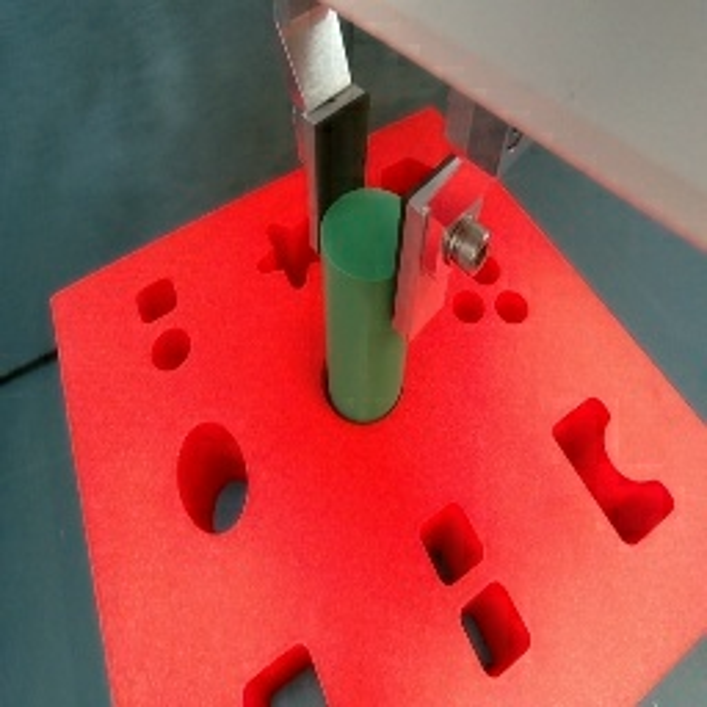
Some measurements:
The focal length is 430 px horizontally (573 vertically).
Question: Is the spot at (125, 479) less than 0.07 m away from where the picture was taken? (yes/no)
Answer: no

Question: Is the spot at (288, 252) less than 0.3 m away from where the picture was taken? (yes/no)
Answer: yes

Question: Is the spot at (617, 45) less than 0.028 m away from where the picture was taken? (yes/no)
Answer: no

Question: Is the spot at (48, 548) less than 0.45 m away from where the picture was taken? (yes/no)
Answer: yes

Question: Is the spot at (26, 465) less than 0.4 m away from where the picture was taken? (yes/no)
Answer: yes

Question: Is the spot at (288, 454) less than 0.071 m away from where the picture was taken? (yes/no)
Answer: no

